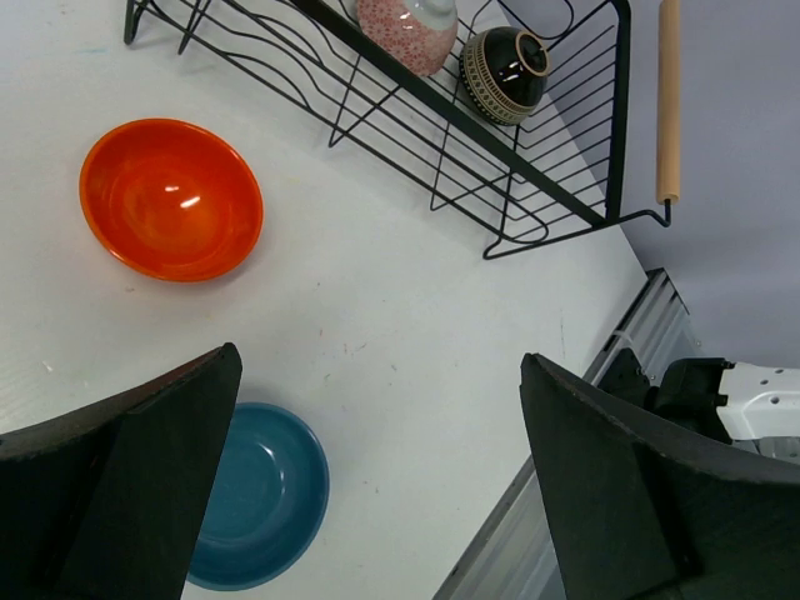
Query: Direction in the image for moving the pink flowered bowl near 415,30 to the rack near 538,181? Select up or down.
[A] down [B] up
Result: A
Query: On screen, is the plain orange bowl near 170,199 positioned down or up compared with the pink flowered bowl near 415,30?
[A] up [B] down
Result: B
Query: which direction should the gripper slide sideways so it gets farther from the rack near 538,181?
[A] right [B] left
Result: B
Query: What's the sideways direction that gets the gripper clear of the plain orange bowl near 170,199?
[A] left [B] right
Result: B
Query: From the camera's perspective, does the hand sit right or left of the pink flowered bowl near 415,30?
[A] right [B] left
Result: B
